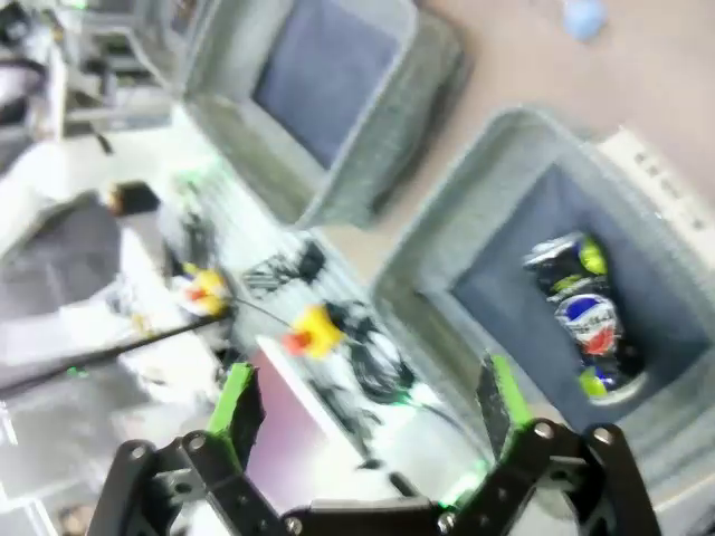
Operator: Which of the basket at 438,245 and the dark can at 587,318 is the camera farther from?
Robot: the basket
Operator: ok so point 327,22 and point 523,162, which one is further away from the camera in this shot
Robot: point 327,22
Operator: How far off is point 131,116 from whoever took this picture (inches)?
Robot: 76.5 inches
Operator: I want to know how far point 390,70 is from the camera. In inches, please.
Robot: 10.4 inches
Operator: Depth to point 415,469, please. In inches, please.
Robot: 20.0 inches
Operator: Is point 407,322 or is point 671,332 the farther one from the camera?
Robot: point 407,322
Operator: Based on this photo, what's the distance between the basket at 438,245 and point 671,332 (inches)?
Robot: 8.8 inches
Operator: Between the dark can at 587,318 and point 523,162, how far is it (inches)?
Robot: 5.3 inches
